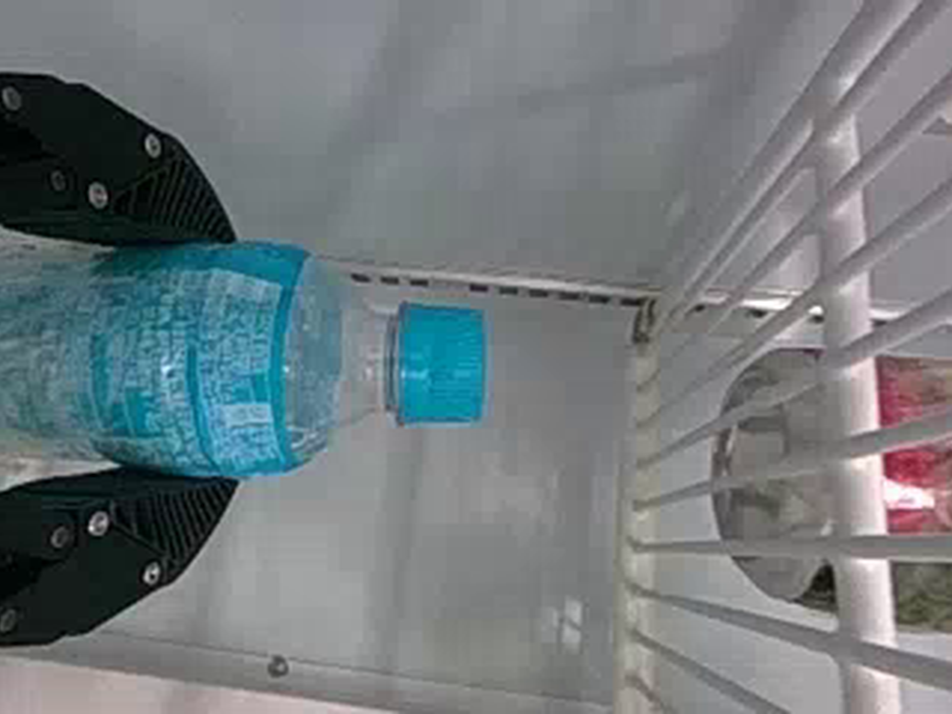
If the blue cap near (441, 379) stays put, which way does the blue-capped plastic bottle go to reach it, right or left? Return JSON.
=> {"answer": "right"}
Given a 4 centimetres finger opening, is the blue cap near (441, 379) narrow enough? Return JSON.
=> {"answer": true}
